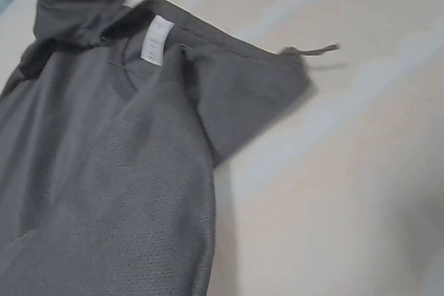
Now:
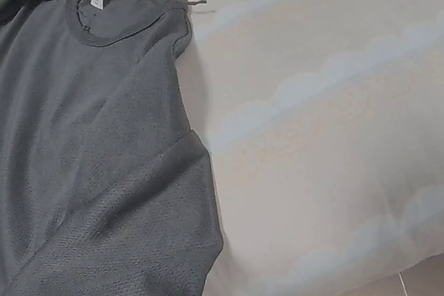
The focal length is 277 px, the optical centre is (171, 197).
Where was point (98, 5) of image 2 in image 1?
[155, 60]
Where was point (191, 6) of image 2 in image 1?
[302, 61]
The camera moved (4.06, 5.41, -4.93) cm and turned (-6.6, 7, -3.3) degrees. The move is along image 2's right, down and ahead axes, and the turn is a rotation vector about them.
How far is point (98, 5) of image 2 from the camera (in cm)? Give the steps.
Same point in image 1: (155, 60)
Lens distortion: too large to triangulate
Estimated depth: about 21.5 cm
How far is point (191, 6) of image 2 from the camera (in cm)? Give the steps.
Same point in image 1: (302, 61)
Lens distortion: too large to triangulate
Estimated depth: about 17.0 cm
